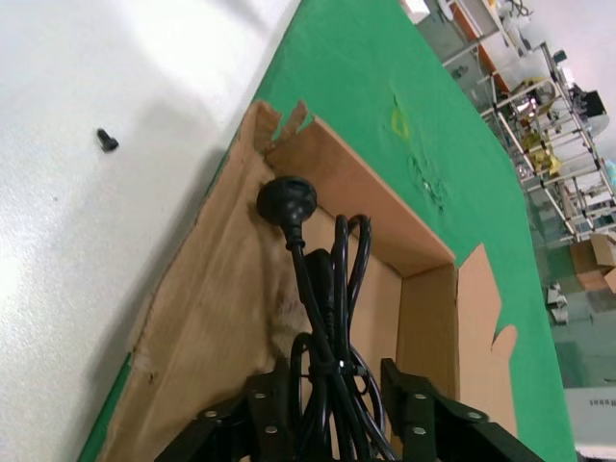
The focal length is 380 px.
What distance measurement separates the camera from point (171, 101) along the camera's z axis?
0.24 meters

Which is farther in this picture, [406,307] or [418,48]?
[418,48]

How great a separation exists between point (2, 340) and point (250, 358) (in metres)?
0.11

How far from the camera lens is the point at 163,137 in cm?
22.4

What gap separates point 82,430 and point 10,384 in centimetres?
3.3

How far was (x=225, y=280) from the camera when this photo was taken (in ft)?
0.70

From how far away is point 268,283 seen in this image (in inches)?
9.24

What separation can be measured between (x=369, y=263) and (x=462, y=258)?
0.20 meters

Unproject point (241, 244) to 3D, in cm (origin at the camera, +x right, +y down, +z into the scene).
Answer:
(-4.2, 0.7, 22.8)

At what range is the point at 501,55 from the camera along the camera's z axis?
14.360ft

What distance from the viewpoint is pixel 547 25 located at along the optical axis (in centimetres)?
383.9

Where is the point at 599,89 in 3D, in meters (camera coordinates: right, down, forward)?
(3.136, -1.567, 4.045)

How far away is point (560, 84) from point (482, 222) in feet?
12.37

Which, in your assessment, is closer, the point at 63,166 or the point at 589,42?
the point at 63,166

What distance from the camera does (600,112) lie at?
3643 mm

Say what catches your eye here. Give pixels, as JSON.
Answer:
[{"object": "coiled power cord", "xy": [323, 318]}]

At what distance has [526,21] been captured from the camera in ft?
8.31
